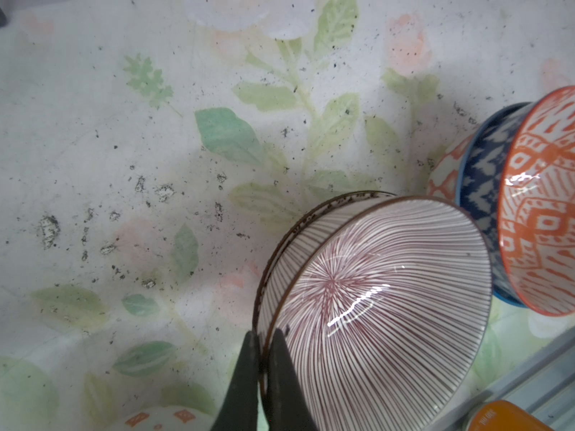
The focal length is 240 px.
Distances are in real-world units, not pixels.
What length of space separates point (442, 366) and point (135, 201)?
19.8cm

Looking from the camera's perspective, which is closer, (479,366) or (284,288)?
(284,288)

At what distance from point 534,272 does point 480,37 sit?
0.18 m

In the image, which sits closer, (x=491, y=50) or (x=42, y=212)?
(x=42, y=212)

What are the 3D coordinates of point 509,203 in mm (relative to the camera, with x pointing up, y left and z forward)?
(9, -164, 197)

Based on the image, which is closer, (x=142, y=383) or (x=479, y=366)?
(x=142, y=383)

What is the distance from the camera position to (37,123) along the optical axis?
0.13 metres

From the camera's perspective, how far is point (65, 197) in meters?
0.14

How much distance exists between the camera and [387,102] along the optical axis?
197 millimetres

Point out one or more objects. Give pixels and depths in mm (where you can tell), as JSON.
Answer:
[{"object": "dark-rimmed bowl", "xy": [335, 199]}, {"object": "round pink-striped ceramic bowl", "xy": [376, 299], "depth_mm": 152}]

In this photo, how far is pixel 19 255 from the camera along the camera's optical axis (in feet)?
0.42

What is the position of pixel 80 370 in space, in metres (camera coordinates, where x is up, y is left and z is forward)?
(-0.090, 0.128, 0.140)

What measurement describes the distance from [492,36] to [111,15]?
30.3 centimetres

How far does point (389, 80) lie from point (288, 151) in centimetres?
10.1

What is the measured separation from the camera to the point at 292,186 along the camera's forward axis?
17.6 centimetres

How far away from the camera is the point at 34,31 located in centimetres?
12.7

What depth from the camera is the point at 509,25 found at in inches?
9.08

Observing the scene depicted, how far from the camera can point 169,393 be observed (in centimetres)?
15.6
